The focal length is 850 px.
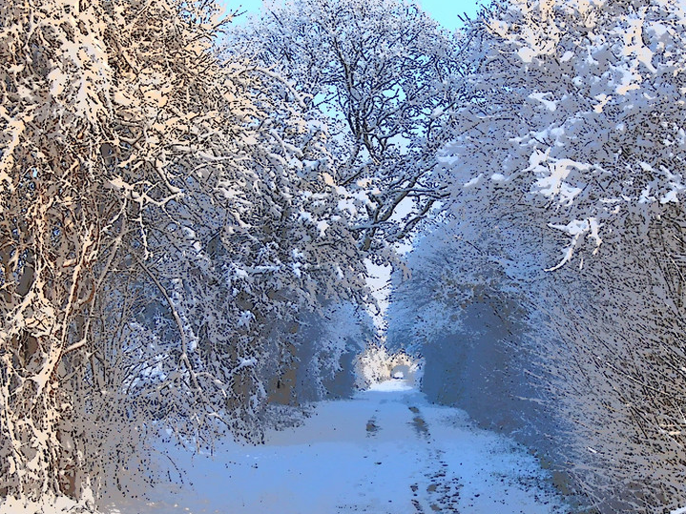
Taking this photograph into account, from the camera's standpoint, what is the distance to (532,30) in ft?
32.7

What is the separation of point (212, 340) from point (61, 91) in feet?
31.8

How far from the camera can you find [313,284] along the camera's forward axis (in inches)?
870

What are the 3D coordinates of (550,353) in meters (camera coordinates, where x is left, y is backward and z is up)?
(-3.09, -12.33, -1.44)

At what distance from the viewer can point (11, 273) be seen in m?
11.1

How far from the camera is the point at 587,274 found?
1123 cm

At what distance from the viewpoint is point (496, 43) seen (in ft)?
36.3

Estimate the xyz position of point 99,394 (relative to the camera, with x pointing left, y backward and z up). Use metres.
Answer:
(3.47, -12.49, -1.99)

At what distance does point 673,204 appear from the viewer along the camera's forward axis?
8.89m

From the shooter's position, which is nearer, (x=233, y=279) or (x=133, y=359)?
(x=133, y=359)

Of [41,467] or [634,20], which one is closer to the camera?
[634,20]

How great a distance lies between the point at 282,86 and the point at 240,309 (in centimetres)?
595

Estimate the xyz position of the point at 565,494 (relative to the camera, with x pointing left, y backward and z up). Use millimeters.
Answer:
(-3986, -14750, -4254)

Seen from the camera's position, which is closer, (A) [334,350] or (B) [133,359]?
(B) [133,359]

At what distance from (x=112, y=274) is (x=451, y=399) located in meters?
27.2

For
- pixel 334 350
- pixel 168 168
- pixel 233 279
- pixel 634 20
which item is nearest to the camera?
pixel 634 20

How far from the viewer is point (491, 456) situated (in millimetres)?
20712

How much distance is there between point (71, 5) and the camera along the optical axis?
10513mm

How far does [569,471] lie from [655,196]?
7511mm

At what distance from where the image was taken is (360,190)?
2218 centimetres

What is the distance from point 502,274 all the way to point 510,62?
10717 mm

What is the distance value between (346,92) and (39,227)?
19.4m

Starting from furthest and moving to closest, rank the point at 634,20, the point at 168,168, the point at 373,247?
the point at 373,247
the point at 168,168
the point at 634,20
